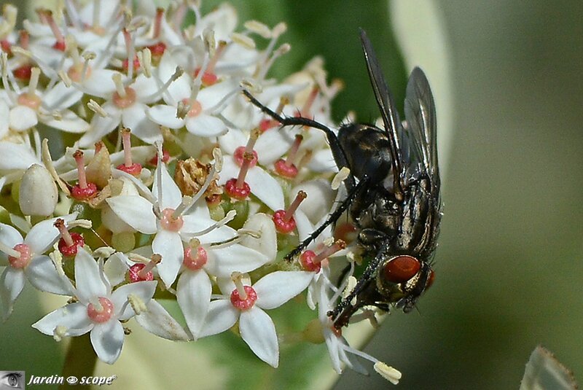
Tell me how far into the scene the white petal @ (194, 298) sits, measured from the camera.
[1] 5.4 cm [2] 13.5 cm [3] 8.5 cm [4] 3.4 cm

[1]

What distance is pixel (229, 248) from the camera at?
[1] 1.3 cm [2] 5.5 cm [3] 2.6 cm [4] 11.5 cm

[2]

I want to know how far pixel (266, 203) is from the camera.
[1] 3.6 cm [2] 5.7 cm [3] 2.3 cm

[2]

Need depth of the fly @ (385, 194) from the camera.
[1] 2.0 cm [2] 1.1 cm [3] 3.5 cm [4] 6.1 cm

[4]

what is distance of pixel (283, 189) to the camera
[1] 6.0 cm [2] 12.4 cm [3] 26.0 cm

[1]

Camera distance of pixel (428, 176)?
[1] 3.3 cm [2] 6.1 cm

[2]

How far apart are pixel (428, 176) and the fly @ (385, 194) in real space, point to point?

0.2 cm.

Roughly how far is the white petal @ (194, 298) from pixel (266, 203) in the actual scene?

0.6 cm.

